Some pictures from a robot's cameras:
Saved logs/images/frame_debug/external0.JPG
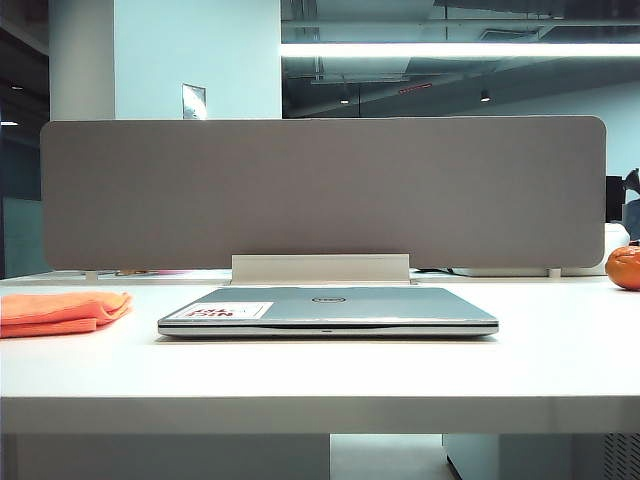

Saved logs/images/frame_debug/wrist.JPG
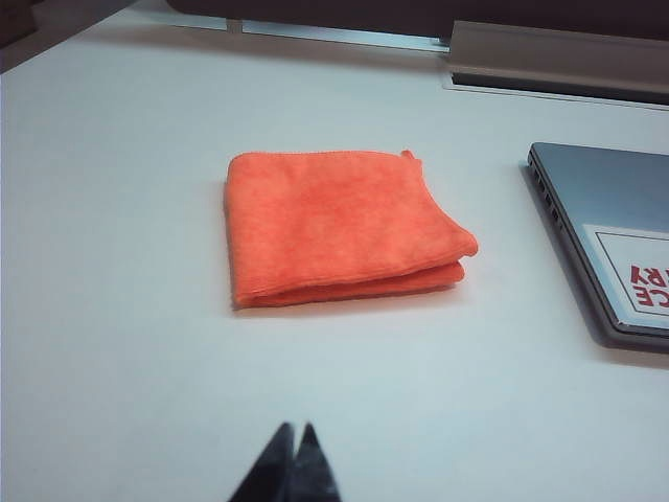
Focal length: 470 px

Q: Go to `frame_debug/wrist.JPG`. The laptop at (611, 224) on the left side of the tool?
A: No
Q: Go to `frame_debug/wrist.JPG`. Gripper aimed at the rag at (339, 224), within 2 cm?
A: No
